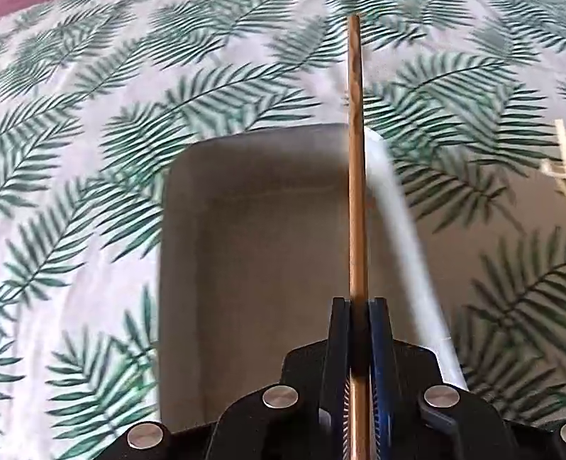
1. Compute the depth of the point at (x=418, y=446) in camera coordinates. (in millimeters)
71 millimeters
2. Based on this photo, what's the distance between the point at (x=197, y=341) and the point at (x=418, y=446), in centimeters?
17.5 centimeters
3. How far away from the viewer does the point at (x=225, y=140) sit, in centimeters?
25.0 centimeters
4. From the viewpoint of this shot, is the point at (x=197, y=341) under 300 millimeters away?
yep
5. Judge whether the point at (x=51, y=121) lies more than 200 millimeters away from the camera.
yep
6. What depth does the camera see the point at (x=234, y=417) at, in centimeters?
8.0 centimeters
